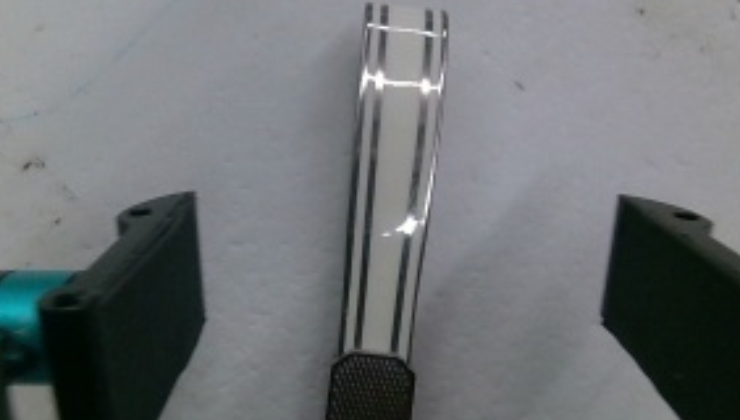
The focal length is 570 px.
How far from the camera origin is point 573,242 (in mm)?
128

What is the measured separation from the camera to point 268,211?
12.4 cm

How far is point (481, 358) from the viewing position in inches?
4.79

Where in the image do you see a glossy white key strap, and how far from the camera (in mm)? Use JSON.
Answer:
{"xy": [394, 211], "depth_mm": 115}

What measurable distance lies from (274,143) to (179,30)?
36mm

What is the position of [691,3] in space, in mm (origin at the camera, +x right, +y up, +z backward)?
(80, 51, -143)

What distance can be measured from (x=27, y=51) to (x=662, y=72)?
0.15 metres

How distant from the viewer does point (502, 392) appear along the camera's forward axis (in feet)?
0.40

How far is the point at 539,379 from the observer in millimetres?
122

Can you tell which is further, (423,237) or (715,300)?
(423,237)

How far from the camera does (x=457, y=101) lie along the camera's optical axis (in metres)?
0.13

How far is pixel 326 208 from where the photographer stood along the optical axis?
0.12 m

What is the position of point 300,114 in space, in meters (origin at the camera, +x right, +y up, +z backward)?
(-0.016, 0.022, -0.129)

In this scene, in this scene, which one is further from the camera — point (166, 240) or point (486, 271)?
point (486, 271)

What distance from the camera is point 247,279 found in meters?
0.12

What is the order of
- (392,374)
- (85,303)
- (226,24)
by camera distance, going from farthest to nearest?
(226,24) > (392,374) > (85,303)

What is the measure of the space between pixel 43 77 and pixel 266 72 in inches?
2.00

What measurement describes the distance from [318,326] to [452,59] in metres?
0.07
